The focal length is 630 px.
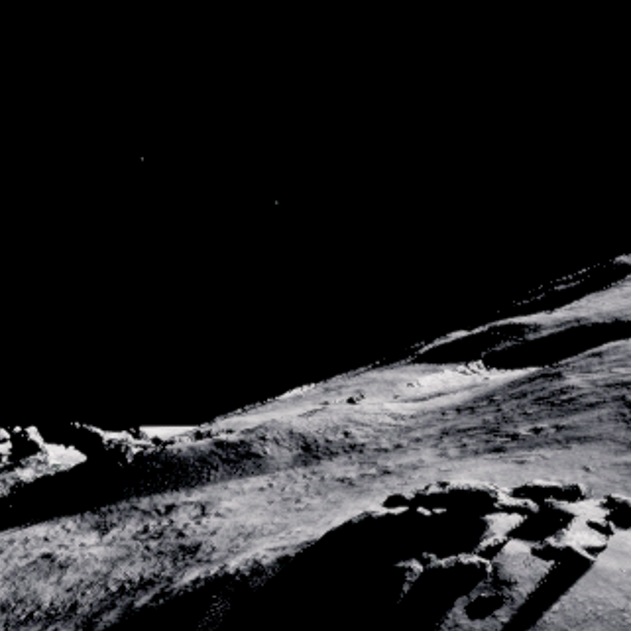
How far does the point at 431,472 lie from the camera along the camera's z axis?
2108cm

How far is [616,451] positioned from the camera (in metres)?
16.1

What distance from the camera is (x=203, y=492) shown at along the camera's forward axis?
115 feet

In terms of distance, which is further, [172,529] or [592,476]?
[172,529]

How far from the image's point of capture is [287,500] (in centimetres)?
2639

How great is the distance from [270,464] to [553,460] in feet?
72.1

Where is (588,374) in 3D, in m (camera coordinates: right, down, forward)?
(13.03, 2.85, 28.25)

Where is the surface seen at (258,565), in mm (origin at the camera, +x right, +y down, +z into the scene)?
(-1306, 5875, 14239)

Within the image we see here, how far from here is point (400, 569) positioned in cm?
1026

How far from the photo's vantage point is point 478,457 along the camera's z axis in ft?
69.4

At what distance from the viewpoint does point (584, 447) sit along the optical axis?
57.2ft

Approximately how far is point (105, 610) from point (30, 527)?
22.0m

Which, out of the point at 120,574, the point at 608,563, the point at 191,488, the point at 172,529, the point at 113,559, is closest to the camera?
the point at 608,563

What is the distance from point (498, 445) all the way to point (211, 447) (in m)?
24.2

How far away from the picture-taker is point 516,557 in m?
10.6

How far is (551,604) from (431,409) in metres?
31.9

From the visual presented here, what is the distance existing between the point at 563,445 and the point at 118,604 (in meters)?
14.1

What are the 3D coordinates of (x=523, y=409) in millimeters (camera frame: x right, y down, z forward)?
(9208, 4228, 26364)

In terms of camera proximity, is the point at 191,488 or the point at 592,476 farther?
the point at 191,488

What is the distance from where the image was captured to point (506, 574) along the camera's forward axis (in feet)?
33.3

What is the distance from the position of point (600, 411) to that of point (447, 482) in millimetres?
10051

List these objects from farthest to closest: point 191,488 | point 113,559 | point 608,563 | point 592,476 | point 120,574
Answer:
point 191,488
point 113,559
point 120,574
point 592,476
point 608,563
